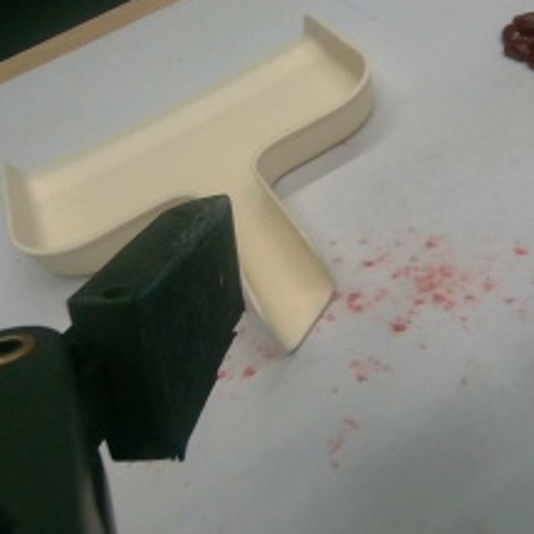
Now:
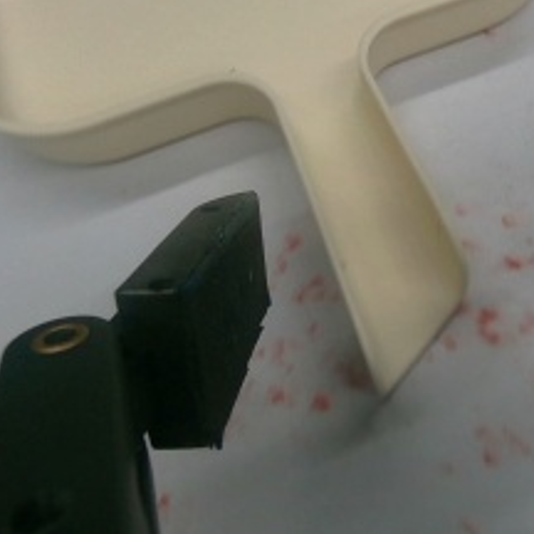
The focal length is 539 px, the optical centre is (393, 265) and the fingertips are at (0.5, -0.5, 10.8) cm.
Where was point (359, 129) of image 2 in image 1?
[265, 214]
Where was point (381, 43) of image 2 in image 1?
[271, 160]
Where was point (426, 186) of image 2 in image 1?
[303, 236]
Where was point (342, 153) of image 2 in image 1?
[257, 230]
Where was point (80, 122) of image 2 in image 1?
[83, 235]
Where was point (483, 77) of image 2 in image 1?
[342, 167]
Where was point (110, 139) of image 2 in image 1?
[102, 246]
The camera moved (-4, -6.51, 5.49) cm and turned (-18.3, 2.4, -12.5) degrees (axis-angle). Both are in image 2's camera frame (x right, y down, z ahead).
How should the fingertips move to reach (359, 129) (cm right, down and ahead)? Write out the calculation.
In image 1: (265, 214)
Lens distortion: small
Without the rotation = (265, 214) rotated by (18.3, -2.4, 12.5) degrees = (263, -5)
Parallax in y = -5 - 129 = -134 px
Pixels from centre = -5 - 265 = -270 px
Depth = (focal length × move down - pixels from centre × move ahead) / parallax = (539 × (-6.51) - (-270) × 5.49) / (-134) = (-3508.89 - (-1482.3)) / (-134) = -2026.59 / (-134) = 15.1 cm
Right of the camera = (x - centre x) × depth / focal length = (359 - 393) × 15.1 / 539 = -1.0 cm
Down from the camera = (y - centre y) × depth / focal length = (129 - 265) × 15.1 / 539 = -3.8 cm
Offset = (right, down, depth) - fingertips = (-1.0, -3.8, 15.1) - (0.5, -0.5, 10.8) = (-1.5, -3.3, 4.3) cm
Between the fingers? no
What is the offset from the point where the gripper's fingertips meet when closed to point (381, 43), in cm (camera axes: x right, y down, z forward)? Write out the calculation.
In image 1: (271, 160)
Lens distortion: small
Without the rotation = (271, 160) rotated by (18.3, -2.4, 12.5) degrees = (279, -71)
Parallax in y = -71 - 43 = -114 px
Pixels from centre = -71 - 265 = -336 px
Depth = (focal length × move down - pixels from centre × move ahead) / parallax = (539 × (-6.51) - (-336) × 5.49) / (-114) = (-3508.89 - (-1844.64)) / (-114) = -1664.25 / (-114) = 14.6 cm
Right of the camera = (x - centre x) × depth / focal length = (381 - 393) × 14.6 / 539 = -0.3 cm
Down from the camera = (y - centre y) × depth / focal length = (43 - 265) × 14.6 / 539 = -6.0 cm
Offset = (right, down, depth) - fingertips = (-0.3, -6.0, 14.6) - (0.5, -0.5, 10.8) = (-0.8, -5.5, 3.8) cm
Between the fingers? no
